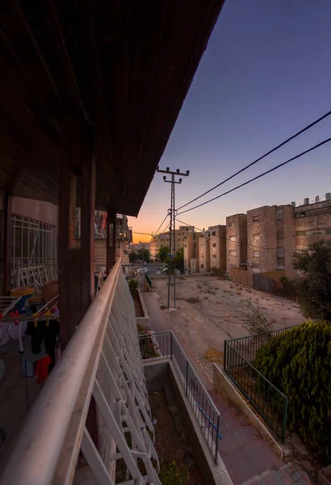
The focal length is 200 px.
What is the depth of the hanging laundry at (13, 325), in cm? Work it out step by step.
Edge pixels: (17, 311), (12, 339)
Physical span: about 38.0 cm
Span in pixels = sqrt((17 - 12)^2 + (339 - 311)^2) = 28 px
Distance from the camera = focal length * physical span / span in pixels = 200 * 38.0 / 28 = 271.4 cm
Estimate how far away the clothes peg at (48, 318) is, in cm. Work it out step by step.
Edge pixels: (47, 310), (48, 326)
Physical span: about 22.0 cm
Span in pixels = sqrt((48 - 47)^2 + (326 - 310)^2) = 16 px
Distance from the camera = focal length * physical span / span in pixels = 200 * 22.0 / 16 = 275.0 cm
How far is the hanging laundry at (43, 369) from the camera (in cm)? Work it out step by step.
Edge pixels: (46, 354), (40, 384)
Physical span: about 40.2 cm
Span in pixels = sqrt((46 - 40)^2 + (384 - 354)^2) = 31 px
Distance from the camera = focal length * physical span / span in pixels = 200 * 40.2 / 31 = 259.4 cm
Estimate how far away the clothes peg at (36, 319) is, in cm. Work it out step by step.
Edge pixels: (35, 312), (35, 327)
Physical span: about 20.2 cm
Span in pixels = 327 - 312 = 15 px
Distance from the camera = focal length * physical span / span in pixels = 200 * 20.2 / 15 = 269.3 cm
